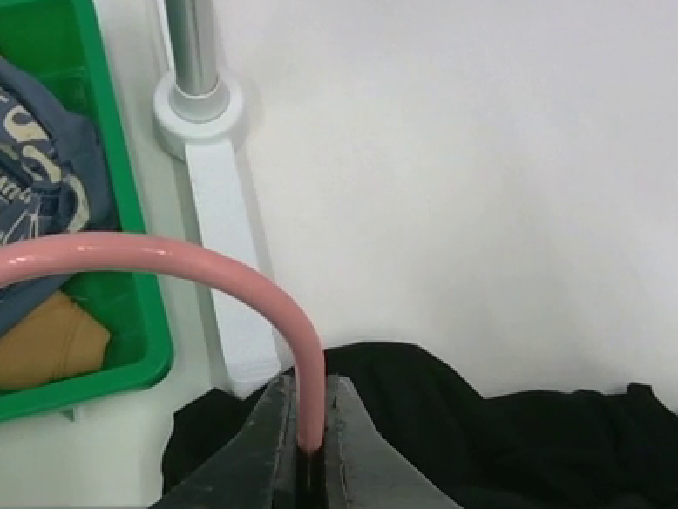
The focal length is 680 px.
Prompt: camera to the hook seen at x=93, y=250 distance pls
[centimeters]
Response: about 9.1 cm

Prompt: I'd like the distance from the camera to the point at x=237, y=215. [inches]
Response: about 15.6 in

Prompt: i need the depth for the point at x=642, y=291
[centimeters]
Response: about 42.0 cm

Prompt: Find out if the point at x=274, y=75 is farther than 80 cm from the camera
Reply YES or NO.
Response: NO

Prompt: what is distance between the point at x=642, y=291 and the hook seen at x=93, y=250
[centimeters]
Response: about 39.5 cm

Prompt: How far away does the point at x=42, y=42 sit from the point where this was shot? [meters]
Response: about 0.416 m

